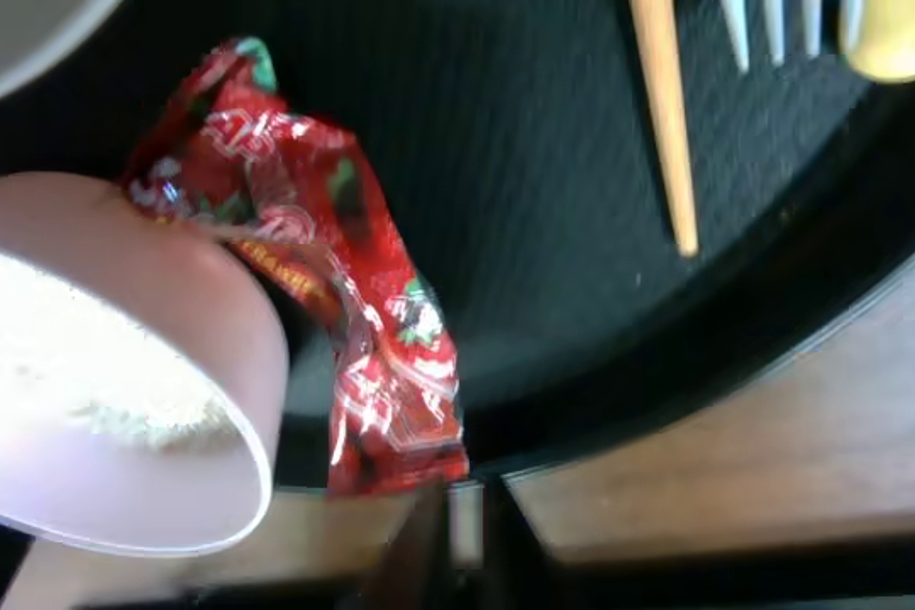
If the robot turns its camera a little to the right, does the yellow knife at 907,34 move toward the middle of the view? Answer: yes
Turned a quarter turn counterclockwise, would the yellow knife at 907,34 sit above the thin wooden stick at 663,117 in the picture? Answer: yes
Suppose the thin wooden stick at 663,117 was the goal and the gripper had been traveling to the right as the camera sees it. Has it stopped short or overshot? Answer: stopped short
